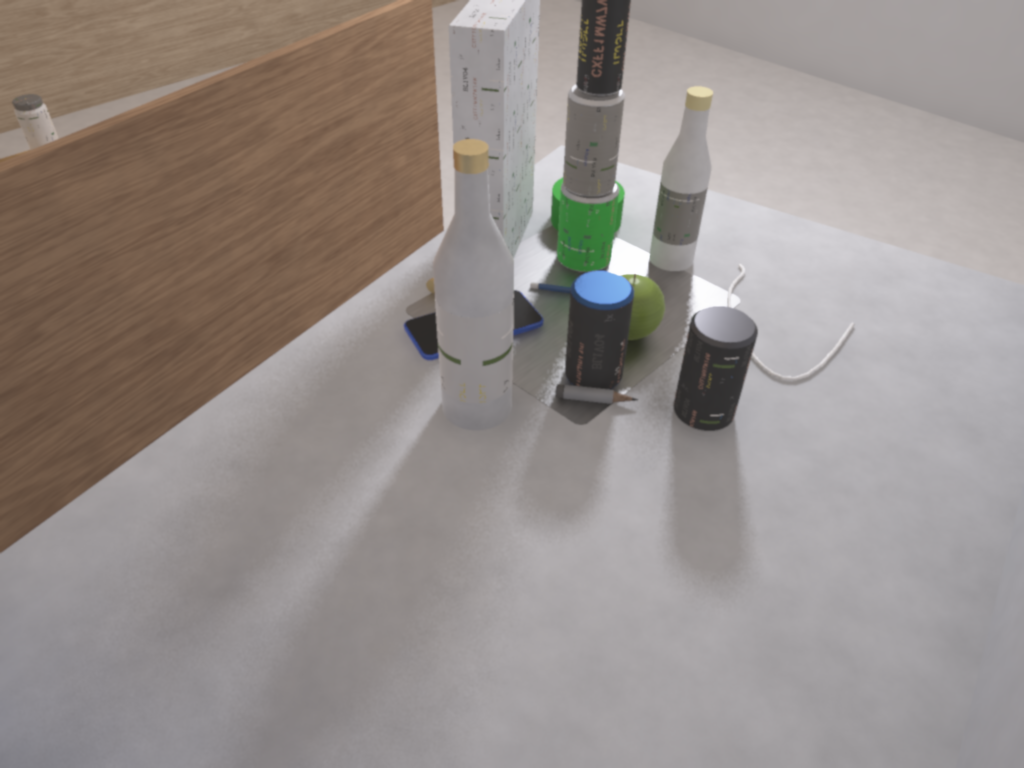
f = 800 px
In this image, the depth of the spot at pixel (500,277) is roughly 72 cm.
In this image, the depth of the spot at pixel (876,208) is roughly 258 cm.
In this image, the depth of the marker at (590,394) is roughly 86 cm.
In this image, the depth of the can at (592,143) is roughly 93 cm.
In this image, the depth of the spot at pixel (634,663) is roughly 65 cm.
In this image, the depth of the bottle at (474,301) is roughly 73 cm.
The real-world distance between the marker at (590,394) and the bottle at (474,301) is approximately 20 cm.
